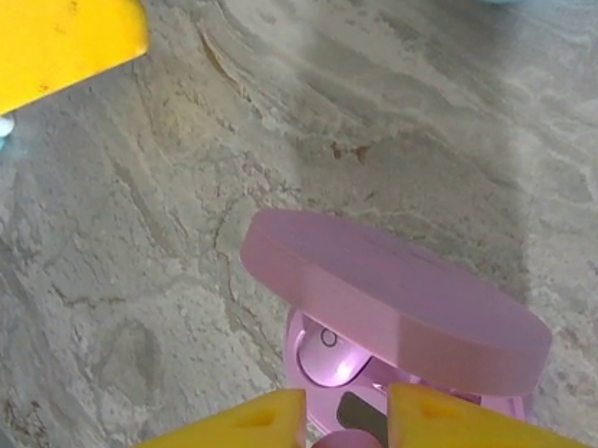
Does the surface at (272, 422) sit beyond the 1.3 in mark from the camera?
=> Yes
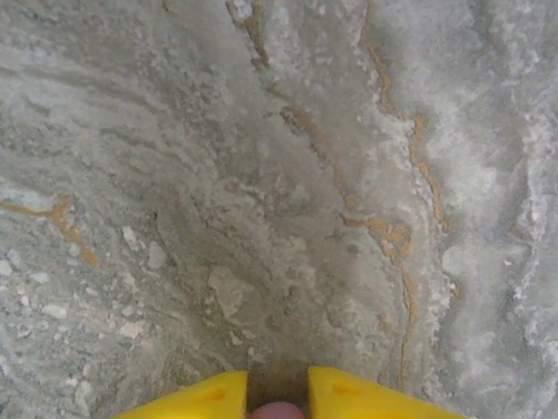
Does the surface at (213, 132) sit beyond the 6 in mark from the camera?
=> No
